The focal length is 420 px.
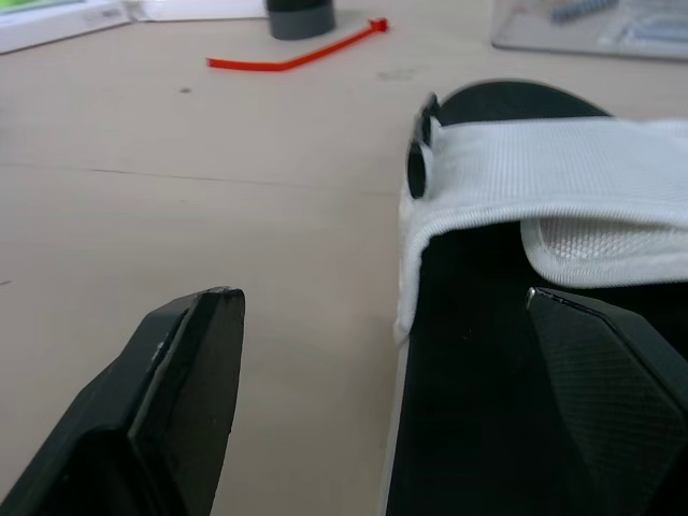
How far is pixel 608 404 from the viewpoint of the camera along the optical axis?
2.78 inches

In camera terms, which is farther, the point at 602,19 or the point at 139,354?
the point at 602,19

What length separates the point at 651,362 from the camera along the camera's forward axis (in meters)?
0.064

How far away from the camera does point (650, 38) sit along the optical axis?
320 mm

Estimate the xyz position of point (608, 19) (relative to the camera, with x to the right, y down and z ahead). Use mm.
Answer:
(215, -195, 331)

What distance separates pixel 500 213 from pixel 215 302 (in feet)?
0.287

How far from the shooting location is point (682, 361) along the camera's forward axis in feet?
0.211

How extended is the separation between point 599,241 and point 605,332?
7.1cm

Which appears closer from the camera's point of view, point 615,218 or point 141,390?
point 141,390

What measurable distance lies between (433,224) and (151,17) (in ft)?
2.146

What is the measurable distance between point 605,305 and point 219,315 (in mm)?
75

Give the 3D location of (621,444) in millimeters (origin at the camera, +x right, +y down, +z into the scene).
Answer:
(46, 30, 67)

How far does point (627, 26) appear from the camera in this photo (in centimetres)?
32.6

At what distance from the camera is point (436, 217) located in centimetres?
12.7

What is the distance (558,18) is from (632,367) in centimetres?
38.0

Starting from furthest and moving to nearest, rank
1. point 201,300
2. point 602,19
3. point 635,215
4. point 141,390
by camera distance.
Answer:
point 602,19, point 635,215, point 201,300, point 141,390

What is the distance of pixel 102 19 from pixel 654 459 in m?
0.744

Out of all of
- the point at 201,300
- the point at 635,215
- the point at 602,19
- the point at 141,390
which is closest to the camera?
the point at 141,390

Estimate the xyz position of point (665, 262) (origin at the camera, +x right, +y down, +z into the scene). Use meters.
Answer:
(0.098, 0.000, 0.124)

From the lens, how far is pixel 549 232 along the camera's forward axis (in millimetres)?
134

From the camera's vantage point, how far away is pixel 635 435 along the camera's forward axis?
0.065 meters

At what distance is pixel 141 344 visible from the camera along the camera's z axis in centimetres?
6.6

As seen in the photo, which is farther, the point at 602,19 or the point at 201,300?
the point at 602,19
